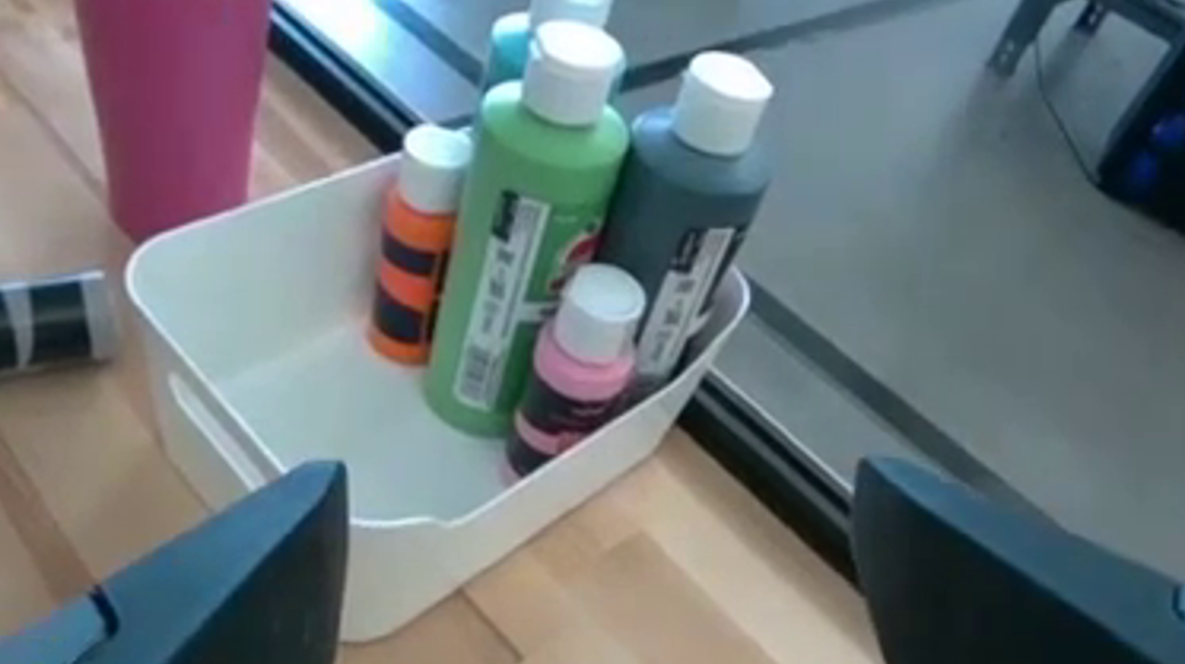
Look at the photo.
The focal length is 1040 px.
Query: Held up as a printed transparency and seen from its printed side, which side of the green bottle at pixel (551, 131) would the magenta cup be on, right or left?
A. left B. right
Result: A
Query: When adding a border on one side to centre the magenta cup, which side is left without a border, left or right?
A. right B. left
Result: A
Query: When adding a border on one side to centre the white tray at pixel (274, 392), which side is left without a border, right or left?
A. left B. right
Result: B
